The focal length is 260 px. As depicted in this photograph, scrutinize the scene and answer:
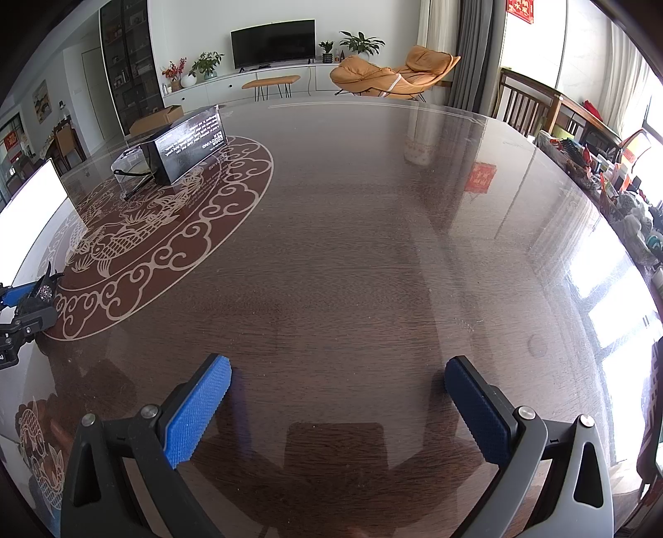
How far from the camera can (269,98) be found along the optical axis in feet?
6.519

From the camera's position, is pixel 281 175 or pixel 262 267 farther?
pixel 281 175

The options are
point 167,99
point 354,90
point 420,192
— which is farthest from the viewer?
point 167,99

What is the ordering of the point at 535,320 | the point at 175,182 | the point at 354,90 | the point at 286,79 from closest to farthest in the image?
the point at 535,320 → the point at 175,182 → the point at 354,90 → the point at 286,79

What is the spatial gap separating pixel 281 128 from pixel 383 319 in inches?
11.86

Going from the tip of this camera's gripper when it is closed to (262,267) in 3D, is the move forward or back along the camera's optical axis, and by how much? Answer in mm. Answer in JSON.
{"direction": "forward", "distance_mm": 22}

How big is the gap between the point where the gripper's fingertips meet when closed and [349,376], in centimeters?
1.9

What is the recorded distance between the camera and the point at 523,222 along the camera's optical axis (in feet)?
0.603

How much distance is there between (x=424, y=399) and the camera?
4.13 inches

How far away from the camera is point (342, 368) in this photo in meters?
0.115

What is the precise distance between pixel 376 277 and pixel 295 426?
92mm

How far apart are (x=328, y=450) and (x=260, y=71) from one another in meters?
2.966

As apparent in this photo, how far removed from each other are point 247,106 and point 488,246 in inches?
19.53

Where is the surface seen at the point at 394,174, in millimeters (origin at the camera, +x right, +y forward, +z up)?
(54, 216, 101)

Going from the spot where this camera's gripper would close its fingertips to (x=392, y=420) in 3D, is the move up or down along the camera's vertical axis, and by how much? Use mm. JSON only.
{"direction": "down", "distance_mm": 24}

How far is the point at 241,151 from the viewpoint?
25.5 centimetres

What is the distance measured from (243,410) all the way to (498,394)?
0.353 ft

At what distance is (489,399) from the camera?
0.071m

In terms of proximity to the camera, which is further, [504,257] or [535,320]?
[504,257]

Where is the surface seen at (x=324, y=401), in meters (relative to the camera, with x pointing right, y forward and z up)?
(-0.005, 0.106, -0.053)

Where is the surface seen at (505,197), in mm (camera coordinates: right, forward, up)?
(174, 207, 88)

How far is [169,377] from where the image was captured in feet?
0.354

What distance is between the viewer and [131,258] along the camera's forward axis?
15.8 centimetres

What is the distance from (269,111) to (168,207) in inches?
11.19

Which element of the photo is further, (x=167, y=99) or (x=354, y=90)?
(x=167, y=99)

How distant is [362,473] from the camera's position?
0.086m

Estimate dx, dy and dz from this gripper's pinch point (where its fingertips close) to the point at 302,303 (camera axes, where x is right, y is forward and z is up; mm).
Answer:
(-19, 7, 26)
